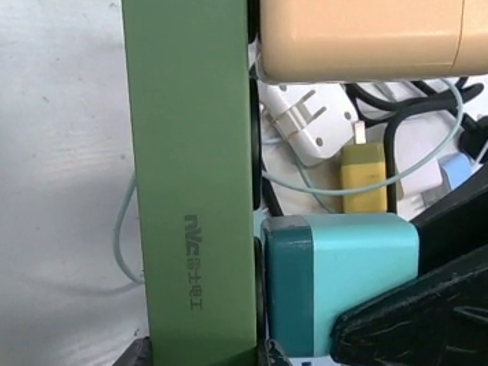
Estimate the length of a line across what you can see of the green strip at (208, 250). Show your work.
True size ≈ 2.7 cm
Opposite edges: (143, 254), (252, 249)
Size in the image = sqrt((252 - 143)^2 + (254 - 249)^2) = 109 px
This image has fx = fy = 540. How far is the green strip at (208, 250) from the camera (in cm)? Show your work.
Distance from the camera = focal length * true size / size in the image = 540 * 2.7 / 109 = 13.4 cm
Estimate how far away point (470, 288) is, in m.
0.15
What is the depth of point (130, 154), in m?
0.27
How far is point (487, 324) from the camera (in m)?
0.15
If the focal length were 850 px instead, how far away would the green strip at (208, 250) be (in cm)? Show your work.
Distance from the camera = focal length * true size / size in the image = 850 * 2.7 / 109 = 21.1 cm
